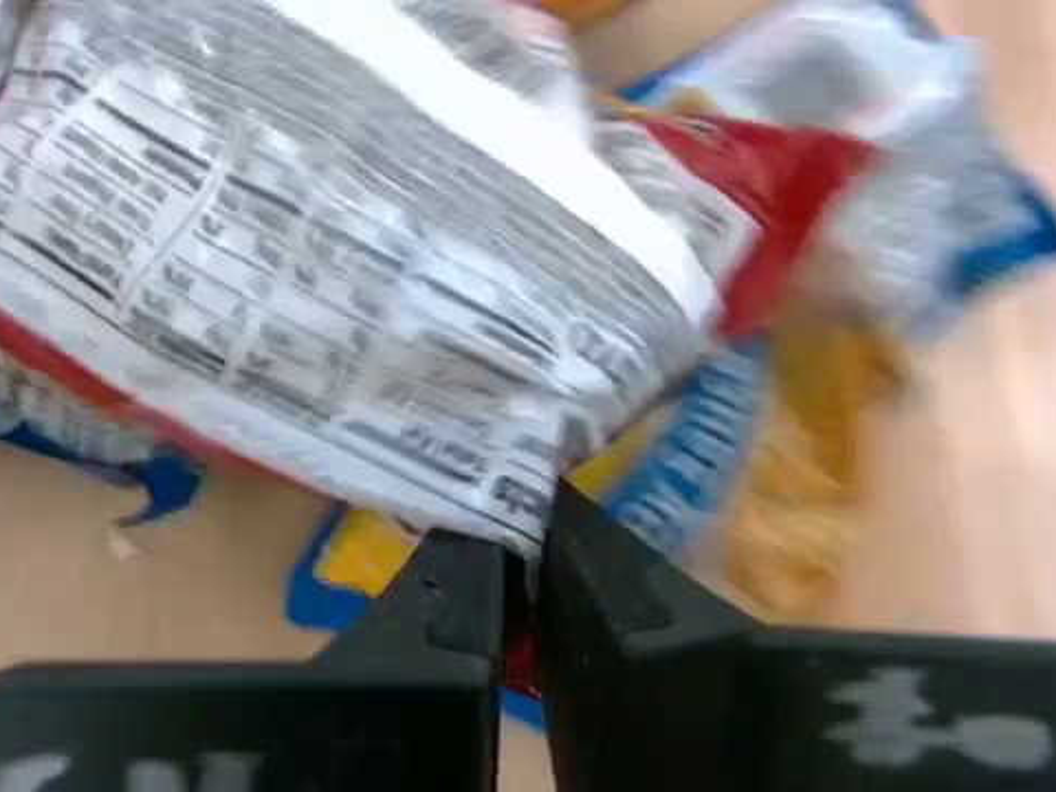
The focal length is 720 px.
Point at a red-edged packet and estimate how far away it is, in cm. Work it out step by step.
Pixel: (746, 179)
Opposite edges: (610, 119), (806, 245)
Span in the image = sqrt((806 - 610)^2 + (245 - 119)^2) = 233 px
Actual span: about 4.2 cm
Depth = focal length * actual span / span in the image = 720 * 4.2 / 233 = 13.0 cm
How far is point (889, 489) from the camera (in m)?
0.222
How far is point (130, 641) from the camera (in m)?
0.163
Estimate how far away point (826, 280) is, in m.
0.157
